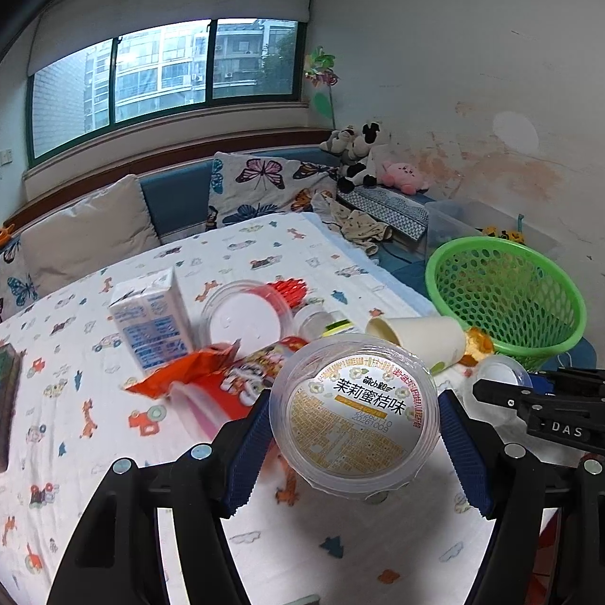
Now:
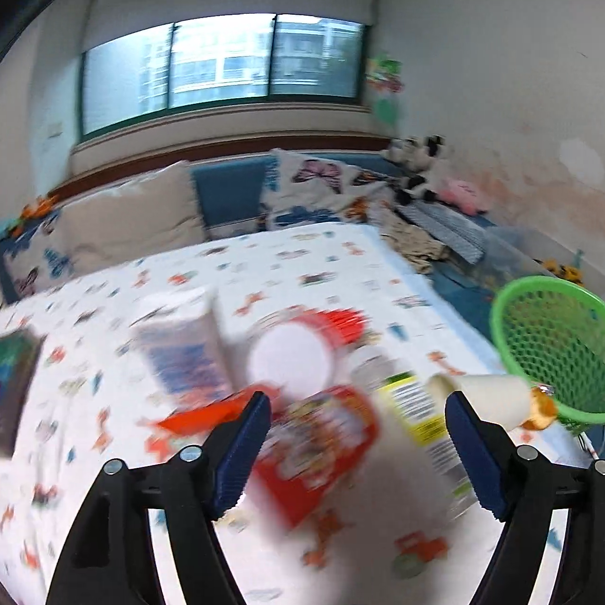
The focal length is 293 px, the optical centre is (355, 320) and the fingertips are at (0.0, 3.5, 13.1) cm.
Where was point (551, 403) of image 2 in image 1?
[488, 340]
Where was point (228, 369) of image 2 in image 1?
[193, 339]
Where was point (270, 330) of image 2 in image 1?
[226, 301]
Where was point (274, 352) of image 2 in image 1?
[230, 318]
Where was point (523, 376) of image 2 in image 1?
[459, 320]
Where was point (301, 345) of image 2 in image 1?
[253, 310]
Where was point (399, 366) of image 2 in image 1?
[338, 316]
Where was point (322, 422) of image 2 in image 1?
[272, 361]
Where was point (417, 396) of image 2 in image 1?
[355, 338]
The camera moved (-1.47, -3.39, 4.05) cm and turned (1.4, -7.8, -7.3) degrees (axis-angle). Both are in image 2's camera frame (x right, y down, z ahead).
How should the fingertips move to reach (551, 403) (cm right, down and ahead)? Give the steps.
Same point in image 1: (488, 340)
Lens distortion: too large to triangulate
Depth by eye: about 23.9 cm
Right of the camera: about 19.8 cm
Down from the camera: about 8.4 cm
From the fingertips = (right, down, depth) - fingertips = (19.8, 8.4, 23.9) - (0.0, 3.5, 13.1) = (19.8, 4.9, 10.8) cm
Between the fingers? no
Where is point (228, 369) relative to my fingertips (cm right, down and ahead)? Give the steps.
Same point in image 1: (193, 339)
Lens distortion: too large to triangulate
Depth by eye: about 22.4 cm
Right of the camera: about -10.5 cm
Down from the camera: about 4.1 cm
From the fingertips = (right, down, depth) - fingertips = (-10.5, 4.1, 22.4) - (0.0, 3.5, 13.1) = (-10.5, 0.6, 9.3) cm
Between the fingers? no
